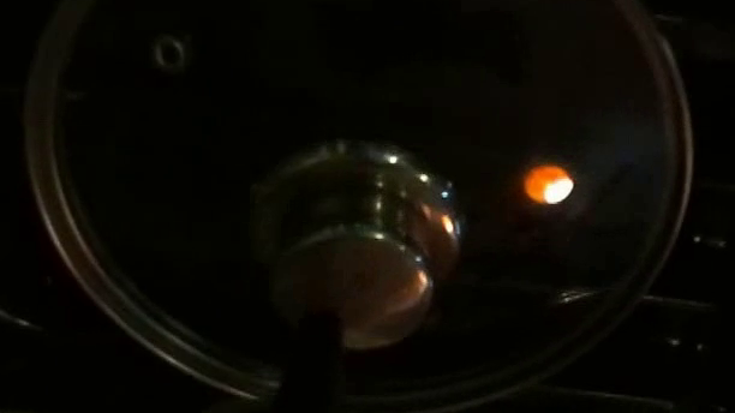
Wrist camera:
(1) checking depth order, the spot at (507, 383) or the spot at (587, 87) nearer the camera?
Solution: spot at (587, 87)
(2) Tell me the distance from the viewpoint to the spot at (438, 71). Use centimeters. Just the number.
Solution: 24
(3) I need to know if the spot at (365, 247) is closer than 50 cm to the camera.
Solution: Yes.
